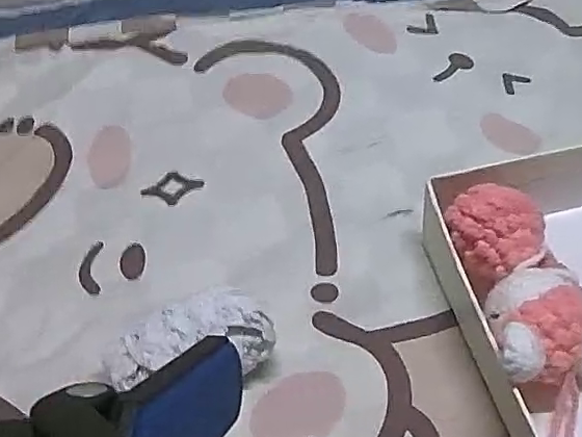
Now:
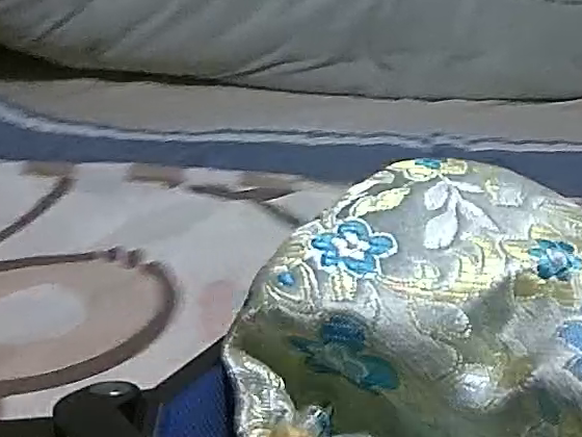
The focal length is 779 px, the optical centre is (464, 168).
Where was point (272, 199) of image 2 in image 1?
[156, 40]
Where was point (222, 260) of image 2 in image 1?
[109, 108]
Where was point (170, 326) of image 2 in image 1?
[65, 182]
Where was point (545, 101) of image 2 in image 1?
out of view
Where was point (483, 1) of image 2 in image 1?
out of view
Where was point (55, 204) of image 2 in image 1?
out of view
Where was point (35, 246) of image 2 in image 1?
out of view
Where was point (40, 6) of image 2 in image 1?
out of view
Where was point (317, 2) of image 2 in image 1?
out of view
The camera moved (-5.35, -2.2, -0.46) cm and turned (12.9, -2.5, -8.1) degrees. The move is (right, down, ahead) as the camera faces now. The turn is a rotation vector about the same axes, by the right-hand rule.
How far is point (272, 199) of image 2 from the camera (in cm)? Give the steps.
In image 1: (156, 40)
Lens distortion: too large to triangulate
Depth by eye: about 53.2 cm
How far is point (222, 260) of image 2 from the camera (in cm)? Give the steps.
In image 1: (109, 108)
Lens distortion: too large to triangulate
Depth by eye: about 47.7 cm
